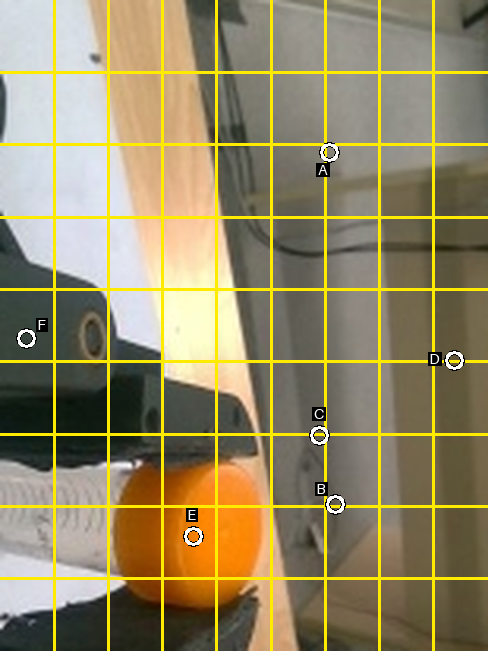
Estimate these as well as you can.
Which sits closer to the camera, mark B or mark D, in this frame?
mark D
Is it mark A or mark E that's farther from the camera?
mark A
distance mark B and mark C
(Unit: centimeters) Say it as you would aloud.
twenty-five centimetres
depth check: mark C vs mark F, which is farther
mark C
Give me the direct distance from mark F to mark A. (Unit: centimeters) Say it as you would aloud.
two hundred five centimetres
